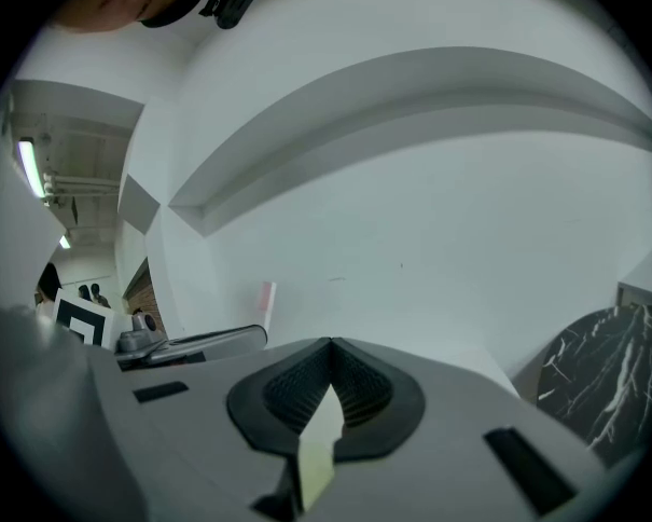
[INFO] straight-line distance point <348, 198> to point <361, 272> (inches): 7.6
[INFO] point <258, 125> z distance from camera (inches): 12.8
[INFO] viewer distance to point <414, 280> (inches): 14.5
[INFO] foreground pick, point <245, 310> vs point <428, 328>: point <428, 328>
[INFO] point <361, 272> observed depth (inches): 16.3
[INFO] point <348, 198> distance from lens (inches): 15.8
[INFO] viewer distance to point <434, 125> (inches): 11.5
